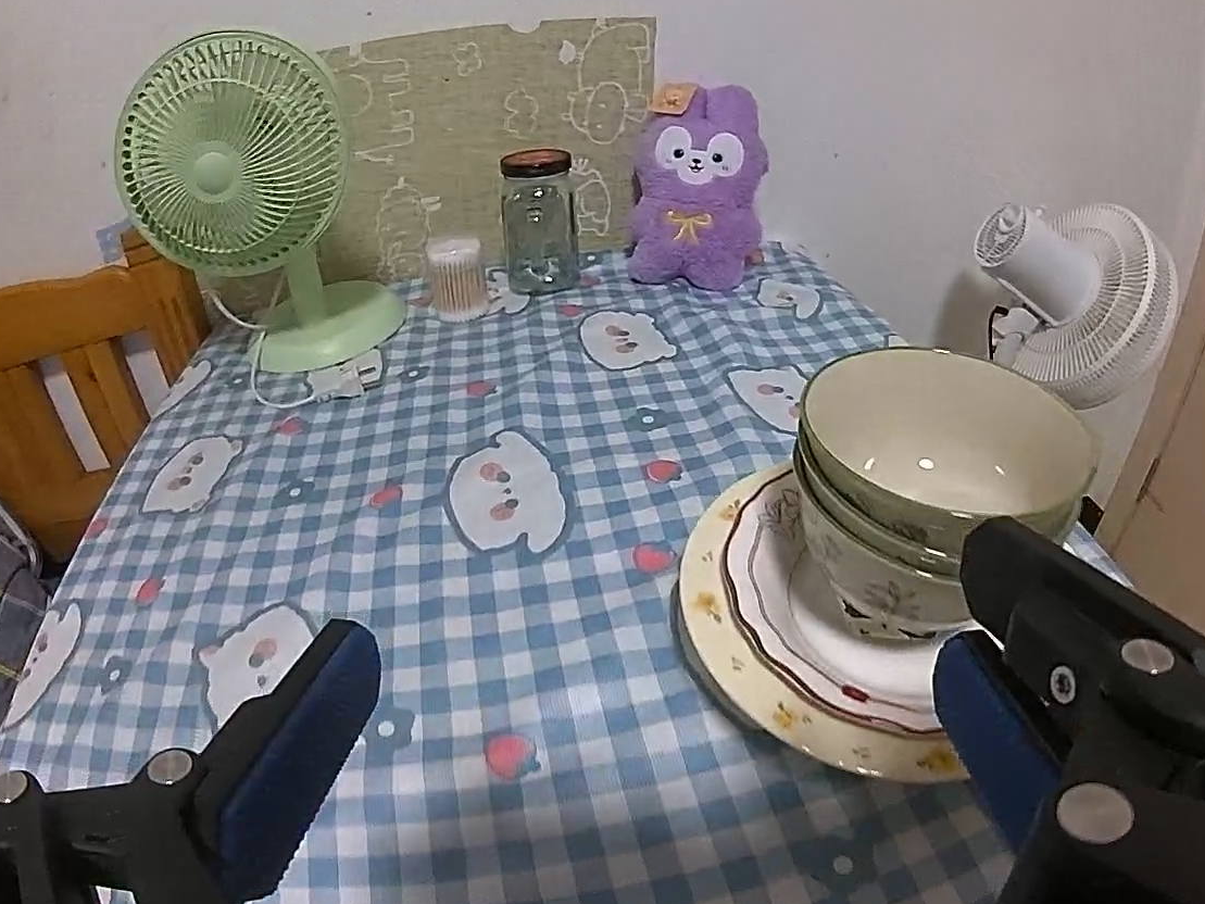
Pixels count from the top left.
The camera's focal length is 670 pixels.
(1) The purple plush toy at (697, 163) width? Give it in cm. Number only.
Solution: 12.2
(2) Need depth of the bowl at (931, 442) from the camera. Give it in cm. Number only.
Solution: 28.8
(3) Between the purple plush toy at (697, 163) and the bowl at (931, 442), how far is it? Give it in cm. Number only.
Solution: 45.2
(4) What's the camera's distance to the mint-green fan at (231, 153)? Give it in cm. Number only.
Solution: 40.0
